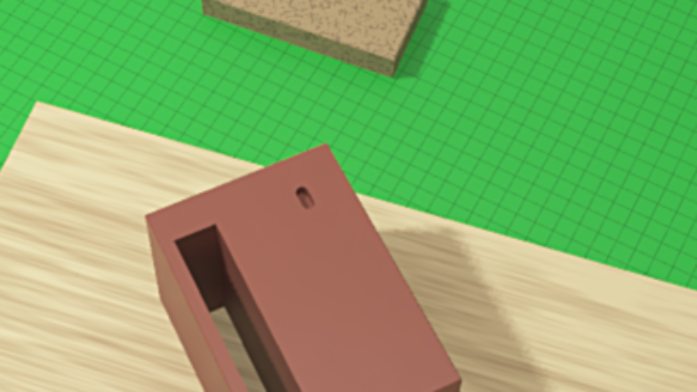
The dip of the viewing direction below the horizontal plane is 59 degrees.
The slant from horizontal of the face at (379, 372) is 0 degrees.
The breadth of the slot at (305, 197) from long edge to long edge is 0.2 in.
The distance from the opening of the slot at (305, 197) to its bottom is 0.2 in.
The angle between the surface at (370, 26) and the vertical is 90 degrees.
